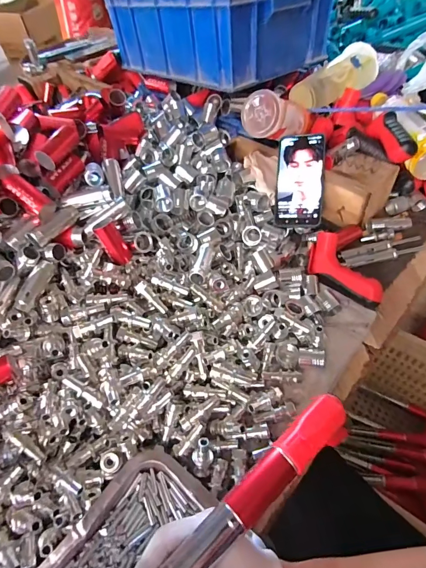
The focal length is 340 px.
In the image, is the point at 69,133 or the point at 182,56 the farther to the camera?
the point at 182,56

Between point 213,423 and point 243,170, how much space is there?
0.412 metres

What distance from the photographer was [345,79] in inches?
25.86

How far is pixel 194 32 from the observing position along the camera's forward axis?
60.5 cm

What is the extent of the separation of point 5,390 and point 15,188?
0.244 meters

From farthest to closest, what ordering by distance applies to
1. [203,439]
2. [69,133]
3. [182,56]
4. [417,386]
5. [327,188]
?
[417,386] > [182,56] > [327,188] > [69,133] > [203,439]

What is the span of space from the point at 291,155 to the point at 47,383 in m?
0.497

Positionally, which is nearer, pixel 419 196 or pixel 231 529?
pixel 231 529

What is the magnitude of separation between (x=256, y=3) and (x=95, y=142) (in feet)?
1.121

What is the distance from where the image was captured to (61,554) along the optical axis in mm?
334

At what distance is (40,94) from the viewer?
3.111 ft

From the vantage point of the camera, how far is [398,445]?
2.736ft

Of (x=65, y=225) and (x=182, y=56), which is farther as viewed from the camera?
(x=182, y=56)

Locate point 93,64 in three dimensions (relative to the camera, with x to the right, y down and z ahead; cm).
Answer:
(-28.6, -52.6, 82.2)

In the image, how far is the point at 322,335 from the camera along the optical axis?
0.460m

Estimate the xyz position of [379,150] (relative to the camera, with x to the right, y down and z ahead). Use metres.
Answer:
(0.283, -0.228, 0.584)

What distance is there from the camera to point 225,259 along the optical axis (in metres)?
0.512

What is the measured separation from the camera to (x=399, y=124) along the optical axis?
0.565 metres

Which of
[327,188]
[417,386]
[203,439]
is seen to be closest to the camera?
[203,439]

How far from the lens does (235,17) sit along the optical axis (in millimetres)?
542

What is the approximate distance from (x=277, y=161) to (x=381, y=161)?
17.3cm

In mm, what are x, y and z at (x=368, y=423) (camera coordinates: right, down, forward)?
(408, 367, 900)

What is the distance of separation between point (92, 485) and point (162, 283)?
243 mm
